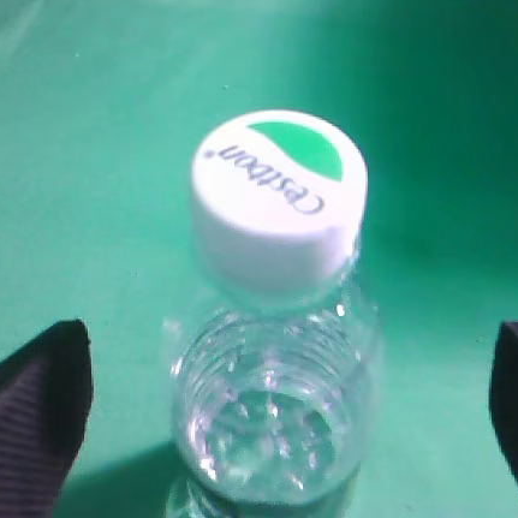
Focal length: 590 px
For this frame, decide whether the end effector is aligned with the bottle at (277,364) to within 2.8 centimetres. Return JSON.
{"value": true}
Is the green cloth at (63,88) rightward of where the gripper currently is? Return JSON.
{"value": false}
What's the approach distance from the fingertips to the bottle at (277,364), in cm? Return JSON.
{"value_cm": 1.7}
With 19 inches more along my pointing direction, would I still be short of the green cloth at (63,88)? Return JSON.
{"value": false}
